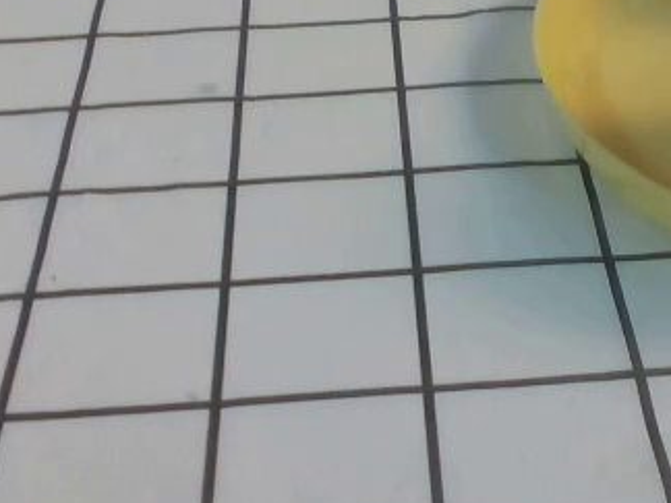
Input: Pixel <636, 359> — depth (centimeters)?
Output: 27.5 cm
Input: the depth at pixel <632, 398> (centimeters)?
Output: 26.7 cm
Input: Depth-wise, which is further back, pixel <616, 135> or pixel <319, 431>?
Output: Pixel <616, 135>
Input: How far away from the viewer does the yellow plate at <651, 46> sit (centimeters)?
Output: 35.9 cm
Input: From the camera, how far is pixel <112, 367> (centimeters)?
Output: 28.7 cm
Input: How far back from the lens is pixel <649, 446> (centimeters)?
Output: 25.7 cm
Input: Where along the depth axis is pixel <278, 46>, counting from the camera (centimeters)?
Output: 37.9 cm
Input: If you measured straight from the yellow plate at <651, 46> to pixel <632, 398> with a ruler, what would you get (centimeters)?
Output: 13.3 cm
